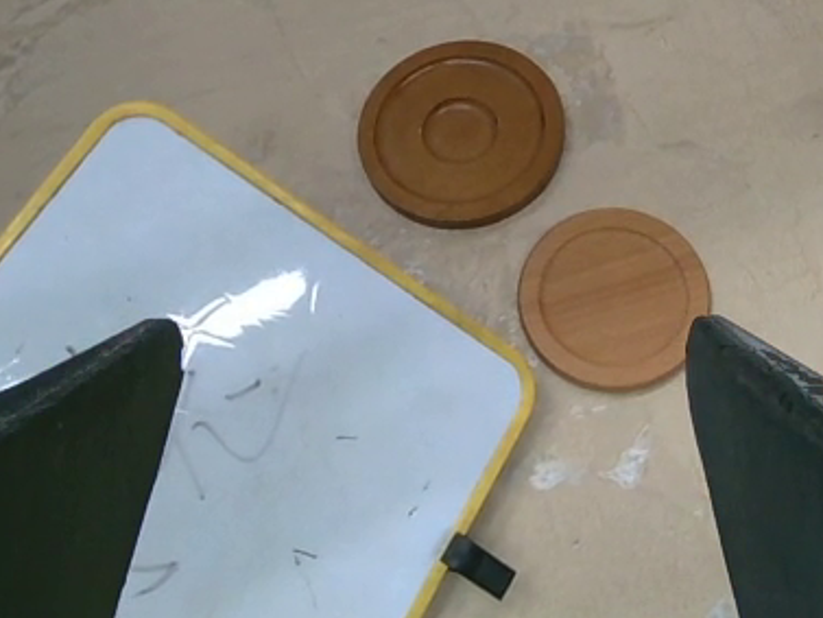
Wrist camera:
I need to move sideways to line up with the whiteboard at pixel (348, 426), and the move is four centimetres to the left.
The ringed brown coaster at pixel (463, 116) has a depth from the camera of forty-six centimetres.
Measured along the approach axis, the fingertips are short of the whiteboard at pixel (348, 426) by eight centimetres.
